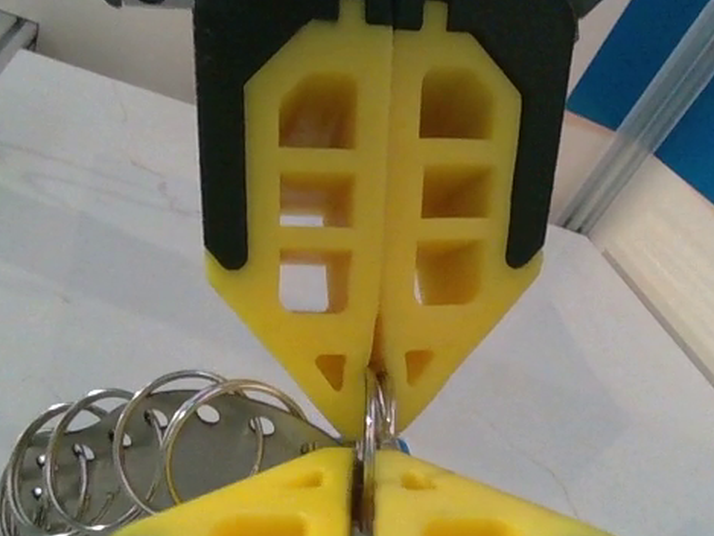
> Which of the spot at [650, 238] or the spot at [51, 174] is the shorter distance from the camera? Tell me briefly.
The spot at [51, 174] sits closer.
> how far away is the spot at [620, 31] from the camera in this shot
Give it in centimeters. A rough figure will do. Tell me briefly.
72 cm or so.
> How long would a straight line from the spot at [620, 31] to the spot at [346, 530] be? Give it in centimeters. A rough figure will do. Tell me briefly.
approx 79 cm
> Tell me how far it is between the spot at [227, 253] and the spot at [81, 341]. Give it in centimeters. A rough figure will do. Tell me briefly.
Close to 26 cm.
